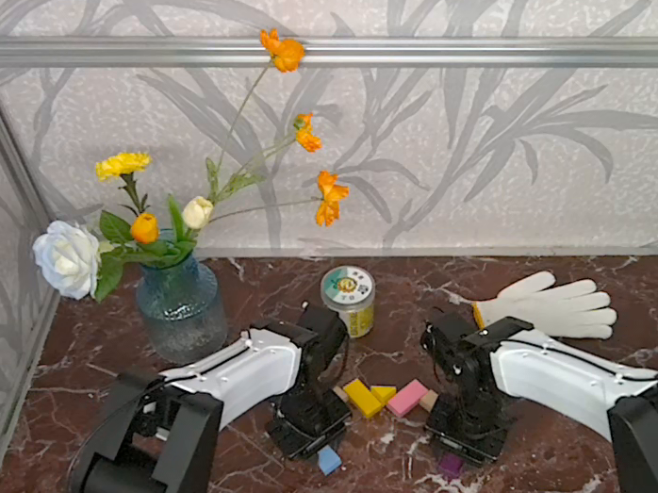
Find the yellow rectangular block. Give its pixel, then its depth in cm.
(364, 397), 103.5 cm
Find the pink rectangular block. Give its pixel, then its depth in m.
(412, 394), 1.037 m
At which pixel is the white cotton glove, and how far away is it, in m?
(577, 309), 1.155 m
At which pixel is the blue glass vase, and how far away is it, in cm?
(180, 306), 100.0 cm
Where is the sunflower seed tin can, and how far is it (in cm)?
(342, 290), 107.0 cm
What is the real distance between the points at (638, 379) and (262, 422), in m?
0.58
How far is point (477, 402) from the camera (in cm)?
81.9
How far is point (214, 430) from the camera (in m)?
0.56
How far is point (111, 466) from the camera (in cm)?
56.2
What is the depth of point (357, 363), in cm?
108.9
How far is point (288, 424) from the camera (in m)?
0.81
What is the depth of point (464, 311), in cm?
115.3
